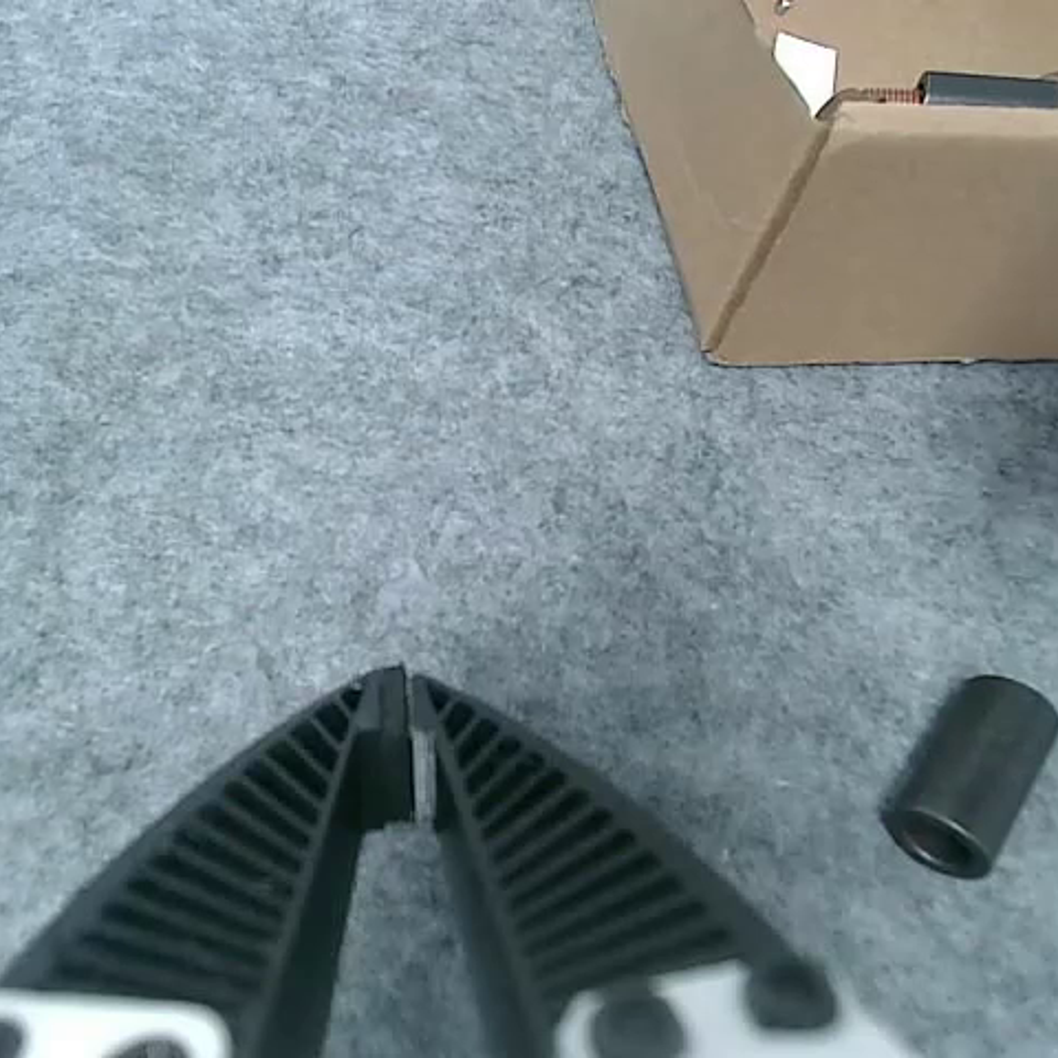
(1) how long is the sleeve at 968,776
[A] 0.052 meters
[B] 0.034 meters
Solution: B
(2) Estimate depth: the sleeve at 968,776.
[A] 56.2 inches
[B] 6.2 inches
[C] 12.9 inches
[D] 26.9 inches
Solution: B
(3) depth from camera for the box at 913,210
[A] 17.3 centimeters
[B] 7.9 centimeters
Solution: A
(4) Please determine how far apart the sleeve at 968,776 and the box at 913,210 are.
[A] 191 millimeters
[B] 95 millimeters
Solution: B
